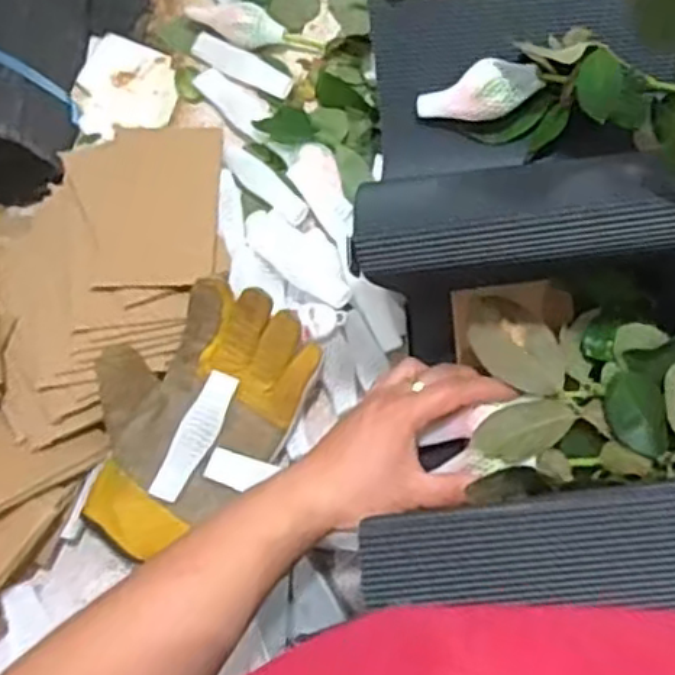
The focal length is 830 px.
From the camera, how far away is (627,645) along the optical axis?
10.61 inches

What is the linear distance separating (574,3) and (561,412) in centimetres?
26.4

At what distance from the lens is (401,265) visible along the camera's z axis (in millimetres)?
442

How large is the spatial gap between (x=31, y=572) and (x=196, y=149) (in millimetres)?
328

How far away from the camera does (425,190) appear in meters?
0.433

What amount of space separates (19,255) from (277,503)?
0.329m

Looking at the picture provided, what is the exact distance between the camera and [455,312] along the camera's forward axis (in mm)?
549

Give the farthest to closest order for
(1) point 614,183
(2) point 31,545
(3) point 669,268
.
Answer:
1. (2) point 31,545
2. (3) point 669,268
3. (1) point 614,183

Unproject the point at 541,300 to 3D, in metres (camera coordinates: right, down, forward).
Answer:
(0.136, -0.025, 0.536)

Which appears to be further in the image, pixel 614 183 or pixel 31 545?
pixel 31 545

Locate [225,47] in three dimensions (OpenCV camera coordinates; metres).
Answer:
(-0.088, -0.244, 0.713)

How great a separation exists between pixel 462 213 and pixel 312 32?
340 mm

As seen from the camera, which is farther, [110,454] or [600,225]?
[110,454]

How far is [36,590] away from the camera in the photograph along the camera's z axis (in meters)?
0.655

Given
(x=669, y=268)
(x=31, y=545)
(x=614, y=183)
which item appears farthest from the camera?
(x=31, y=545)

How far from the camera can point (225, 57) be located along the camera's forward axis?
71.1 cm

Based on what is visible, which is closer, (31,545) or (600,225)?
(600,225)

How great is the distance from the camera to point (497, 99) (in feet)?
1.644

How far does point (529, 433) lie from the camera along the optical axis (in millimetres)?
488

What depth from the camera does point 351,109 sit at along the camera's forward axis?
0.651m

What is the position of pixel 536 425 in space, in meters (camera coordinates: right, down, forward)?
(0.121, 0.052, 0.488)

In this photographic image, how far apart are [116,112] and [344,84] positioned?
0.188 meters

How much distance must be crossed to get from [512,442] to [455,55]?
0.254 m
